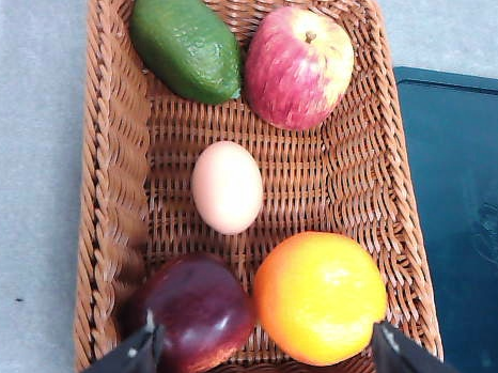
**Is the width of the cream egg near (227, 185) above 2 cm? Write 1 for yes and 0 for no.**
1

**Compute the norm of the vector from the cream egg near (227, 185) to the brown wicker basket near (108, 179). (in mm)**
Roughly 69 mm in a straight line.

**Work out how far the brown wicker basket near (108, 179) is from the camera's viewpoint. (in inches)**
Somewhere near 10.1 in.

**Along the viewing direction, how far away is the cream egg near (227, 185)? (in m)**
I'd say 0.291 m.

